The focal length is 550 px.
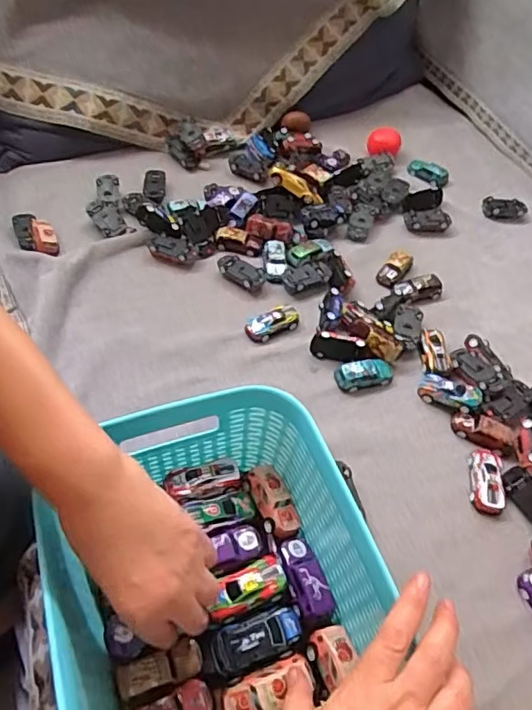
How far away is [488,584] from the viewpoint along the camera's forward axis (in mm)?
503

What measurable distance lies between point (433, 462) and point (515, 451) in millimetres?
85

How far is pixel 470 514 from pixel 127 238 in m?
0.51

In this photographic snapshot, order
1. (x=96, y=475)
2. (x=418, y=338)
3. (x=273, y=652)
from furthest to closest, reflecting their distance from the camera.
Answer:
(x=418, y=338) > (x=273, y=652) > (x=96, y=475)

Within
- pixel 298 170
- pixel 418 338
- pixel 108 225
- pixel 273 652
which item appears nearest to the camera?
pixel 273 652

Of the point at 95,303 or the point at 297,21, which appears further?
the point at 297,21

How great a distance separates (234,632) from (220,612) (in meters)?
0.02

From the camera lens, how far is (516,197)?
83.2 cm

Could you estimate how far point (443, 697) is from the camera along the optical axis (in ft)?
1.00

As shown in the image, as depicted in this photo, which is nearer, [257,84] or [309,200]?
[309,200]

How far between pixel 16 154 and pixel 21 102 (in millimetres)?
74

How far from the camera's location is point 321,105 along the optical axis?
925mm

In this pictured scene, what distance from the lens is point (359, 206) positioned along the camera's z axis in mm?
785

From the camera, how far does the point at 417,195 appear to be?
2.678 feet

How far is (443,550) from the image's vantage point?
51.5 centimetres

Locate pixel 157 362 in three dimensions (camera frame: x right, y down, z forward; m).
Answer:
(-0.118, 0.008, 0.597)

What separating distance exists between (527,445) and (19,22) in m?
0.85

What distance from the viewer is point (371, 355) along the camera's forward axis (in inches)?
24.27

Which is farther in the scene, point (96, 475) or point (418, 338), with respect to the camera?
point (418, 338)

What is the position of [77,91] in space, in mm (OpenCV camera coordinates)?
(-271, -377, 776)

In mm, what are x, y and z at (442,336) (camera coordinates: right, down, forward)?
(204, -22, 648)

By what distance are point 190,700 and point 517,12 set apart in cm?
104.1

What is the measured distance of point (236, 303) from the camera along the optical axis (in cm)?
66.6
